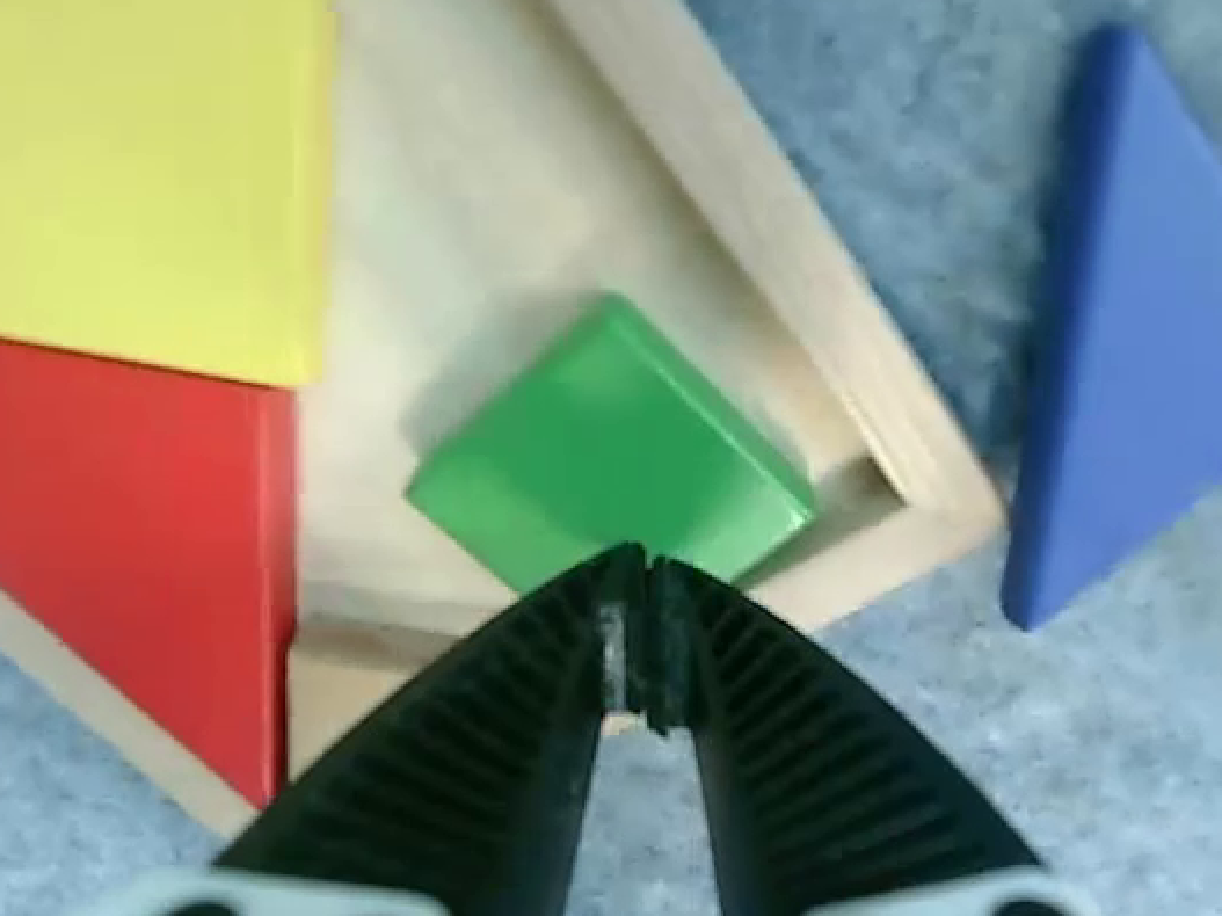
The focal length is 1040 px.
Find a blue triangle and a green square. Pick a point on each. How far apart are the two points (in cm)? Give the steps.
Blue triangle: pixel (1158, 335), depth ≈ 11.4 cm
Green square: pixel (613, 455), depth ≈ 12.2 cm
Gap across the image ≈ 6.1 cm
Depth gap = 12.2 − 11.4 = 0.8 cm
Straight-line distance = √(gap across the image² + depth gap²) = √(6.1² + 0.8²) = 6.2 cm
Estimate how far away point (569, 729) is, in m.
0.098
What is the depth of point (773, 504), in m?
0.124
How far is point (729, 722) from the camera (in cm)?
9.7
